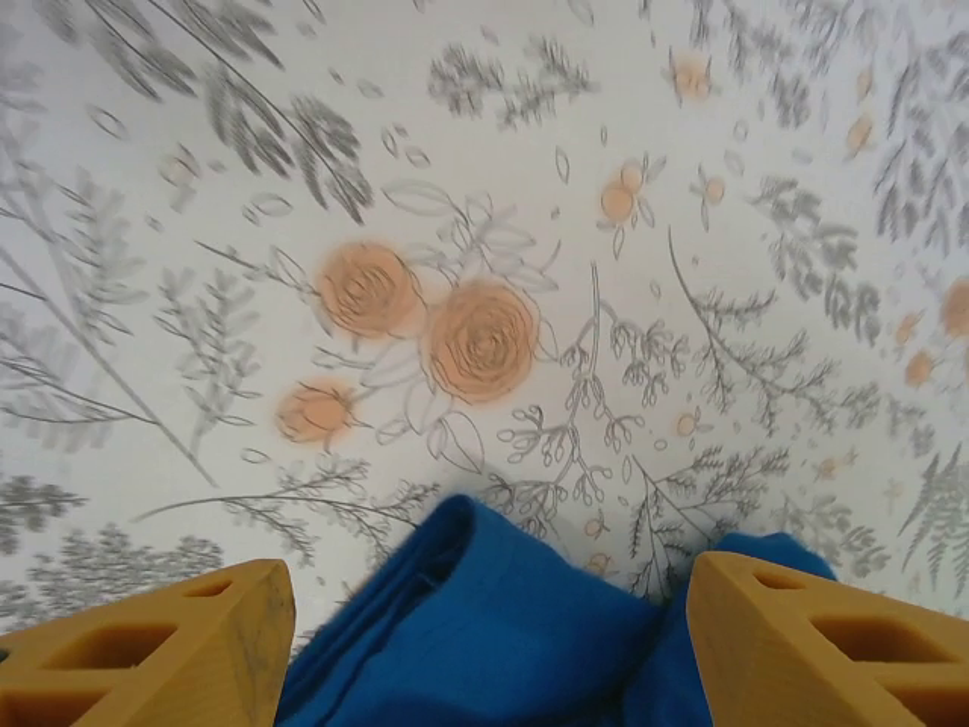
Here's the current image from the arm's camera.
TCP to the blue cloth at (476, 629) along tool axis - 73 mm
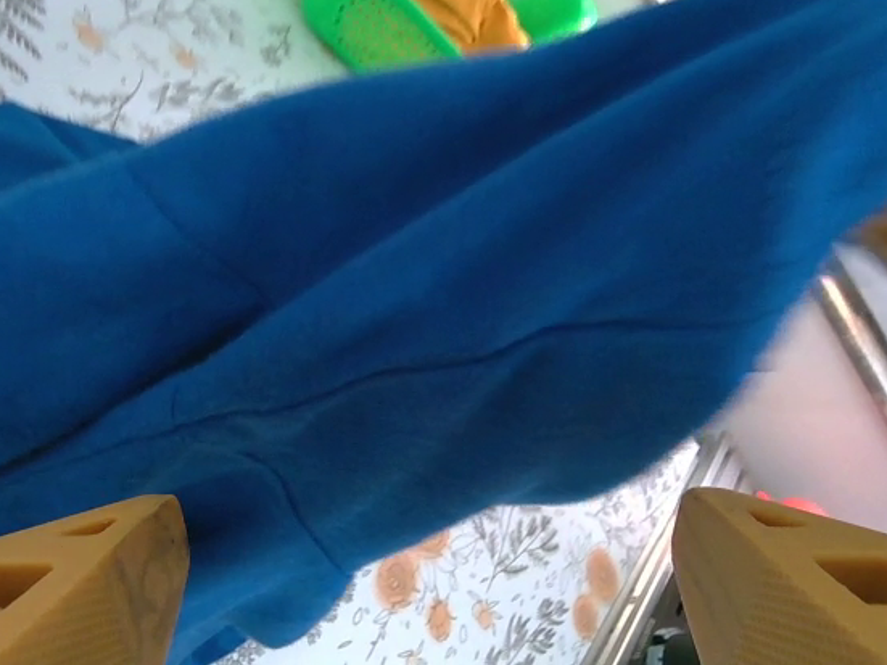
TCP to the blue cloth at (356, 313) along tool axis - 10 mm
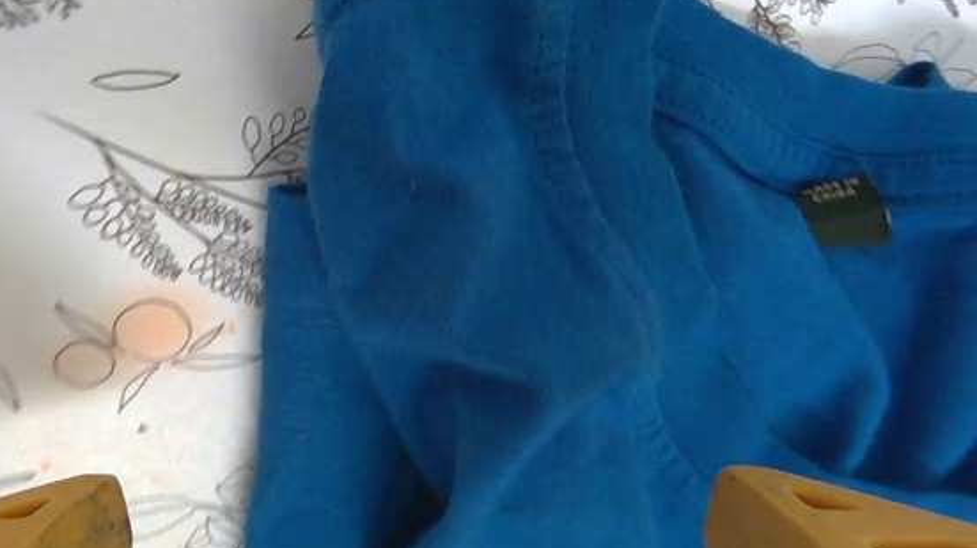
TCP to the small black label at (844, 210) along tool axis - 58 mm
